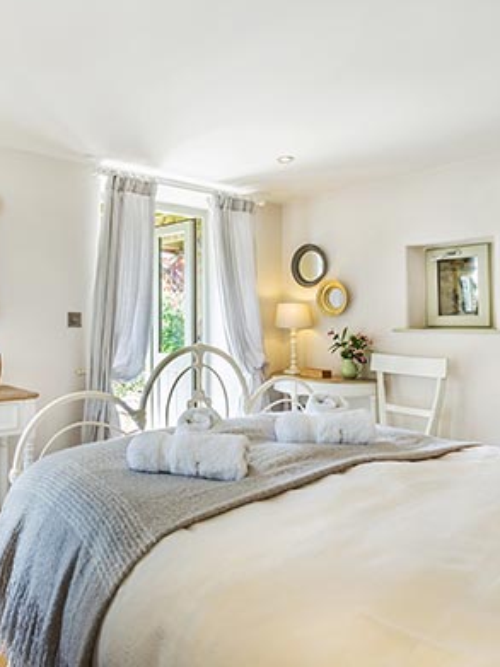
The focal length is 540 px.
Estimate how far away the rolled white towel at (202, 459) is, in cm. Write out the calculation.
Edges: (165, 454), (248, 459)
True span ≈ 24.9 cm
Apparent span = sqrt((248 - 165)^2 + (459 - 454)^2) = 83 px
Distance = focal length * true span / apparent span = 540 * 24.9 / 83 = 162.0 cm
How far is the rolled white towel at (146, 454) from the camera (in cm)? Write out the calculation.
Edges: (125, 451), (167, 451)
True span ≈ 13.0 cm
Apparent span = 167 - 125 = 42 px
Distance = focal length * true span / apparent span = 540 * 13.0 / 42 = 167.1 cm
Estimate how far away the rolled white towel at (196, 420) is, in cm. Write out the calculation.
Edges: (177, 420), (221, 420)
True span ≈ 16.3 cm
Apparent span = 221 - 177 = 44 px
Distance = focal length * true span / apparent span = 540 * 16.3 / 44 = 200.0 cm
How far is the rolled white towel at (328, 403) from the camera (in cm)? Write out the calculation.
Edges: (305, 404), (346, 404)
True span ≈ 17.4 cm
Apparent span = 346 - 305 = 41 px
Distance = focal length * true span / apparent span = 540 * 17.4 / 41 = 229.2 cm
